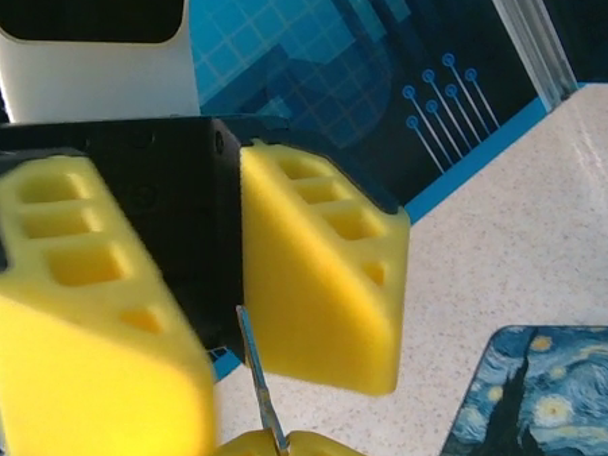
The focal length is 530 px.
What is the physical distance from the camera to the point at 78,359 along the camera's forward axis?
6.9 centimetres

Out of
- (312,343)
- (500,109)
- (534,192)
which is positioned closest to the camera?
(312,343)

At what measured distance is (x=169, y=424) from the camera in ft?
0.228

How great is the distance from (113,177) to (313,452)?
0.084 m

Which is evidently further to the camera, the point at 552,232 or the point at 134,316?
the point at 552,232

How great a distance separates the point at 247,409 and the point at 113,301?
1.957ft

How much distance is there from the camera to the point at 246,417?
61.6cm

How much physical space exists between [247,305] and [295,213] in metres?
0.038

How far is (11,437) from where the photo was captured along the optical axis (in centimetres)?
7.4

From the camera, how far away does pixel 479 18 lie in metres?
0.786

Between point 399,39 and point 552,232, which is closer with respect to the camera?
point 552,232

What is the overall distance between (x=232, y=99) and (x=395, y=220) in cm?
64.2

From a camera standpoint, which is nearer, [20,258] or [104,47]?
[20,258]

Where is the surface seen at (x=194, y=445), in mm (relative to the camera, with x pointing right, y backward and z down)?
(-15, -70, 30)

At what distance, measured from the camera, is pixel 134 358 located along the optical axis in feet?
0.222

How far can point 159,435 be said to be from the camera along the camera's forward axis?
0.231 ft

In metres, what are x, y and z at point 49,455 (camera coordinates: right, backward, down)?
(-0.038, -0.074, 0.034)

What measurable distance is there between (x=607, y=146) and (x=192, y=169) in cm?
61.7

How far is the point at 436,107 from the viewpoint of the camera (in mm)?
802

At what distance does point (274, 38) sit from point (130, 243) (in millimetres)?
679

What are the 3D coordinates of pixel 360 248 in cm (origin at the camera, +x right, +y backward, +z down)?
(1.1, -10.0, 0.4)

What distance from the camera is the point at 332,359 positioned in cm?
10.2

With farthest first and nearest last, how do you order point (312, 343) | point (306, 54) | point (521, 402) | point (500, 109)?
1. point (500, 109)
2. point (306, 54)
3. point (521, 402)
4. point (312, 343)
